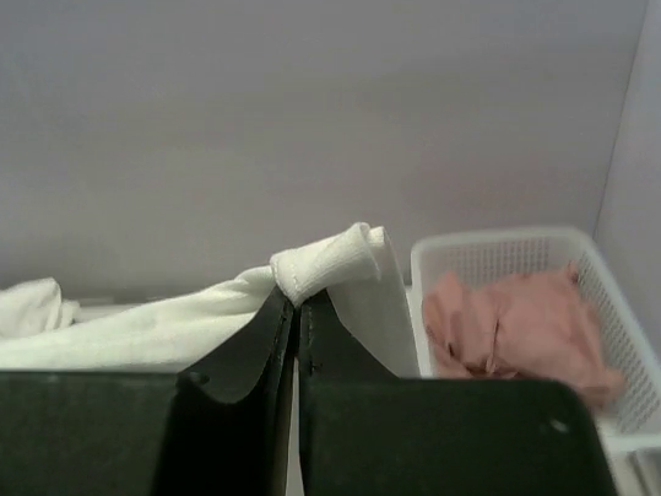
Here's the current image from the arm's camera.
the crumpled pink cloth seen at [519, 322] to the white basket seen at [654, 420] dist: 0.176m
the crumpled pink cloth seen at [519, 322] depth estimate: 0.638m
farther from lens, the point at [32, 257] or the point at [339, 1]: the point at [32, 257]
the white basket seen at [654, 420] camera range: 0.523m
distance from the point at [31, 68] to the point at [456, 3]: 0.577m
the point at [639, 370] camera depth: 0.565m
